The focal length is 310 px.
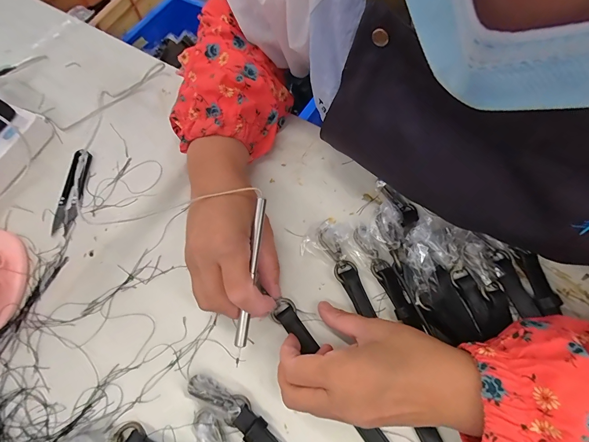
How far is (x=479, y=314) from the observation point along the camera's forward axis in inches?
10.94

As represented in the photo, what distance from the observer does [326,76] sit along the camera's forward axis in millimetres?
260

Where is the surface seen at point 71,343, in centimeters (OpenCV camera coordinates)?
(-20.3, 11.2, 28.6)

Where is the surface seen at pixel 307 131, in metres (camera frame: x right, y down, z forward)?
(0.016, -0.105, 0.370)

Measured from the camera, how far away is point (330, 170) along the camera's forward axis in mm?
347

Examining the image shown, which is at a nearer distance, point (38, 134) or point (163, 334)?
point (163, 334)

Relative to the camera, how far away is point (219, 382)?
0.275 metres

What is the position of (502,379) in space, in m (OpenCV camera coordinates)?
(0.130, 0.099, 0.196)

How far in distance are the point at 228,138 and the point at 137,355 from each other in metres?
0.216

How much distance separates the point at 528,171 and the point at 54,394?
1.341 feet

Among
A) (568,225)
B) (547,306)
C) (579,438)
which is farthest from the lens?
(547,306)

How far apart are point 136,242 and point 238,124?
6.22 inches

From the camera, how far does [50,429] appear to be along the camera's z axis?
265mm

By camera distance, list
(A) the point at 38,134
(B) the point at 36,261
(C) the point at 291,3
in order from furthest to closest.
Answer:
(A) the point at 38,134
(B) the point at 36,261
(C) the point at 291,3

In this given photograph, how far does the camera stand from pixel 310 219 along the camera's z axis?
330 mm

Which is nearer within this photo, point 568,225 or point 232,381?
point 568,225

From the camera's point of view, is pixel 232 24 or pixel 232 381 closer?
pixel 232 381

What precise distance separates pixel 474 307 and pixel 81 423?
1.164 feet

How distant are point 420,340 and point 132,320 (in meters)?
0.254

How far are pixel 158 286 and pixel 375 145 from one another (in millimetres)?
244

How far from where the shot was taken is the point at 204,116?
0.984ft

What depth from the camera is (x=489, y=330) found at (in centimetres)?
27.2

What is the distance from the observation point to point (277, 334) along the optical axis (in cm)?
29.1
